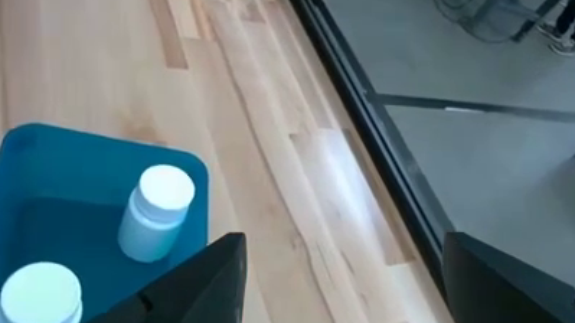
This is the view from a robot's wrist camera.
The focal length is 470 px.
Approach-axis distance from fingertips to the round white cap at pixel (165, 193), please. Round it.
~18 centimetres
Do we move right or left to line up with the round white cap at pixel (165, 193)?
left
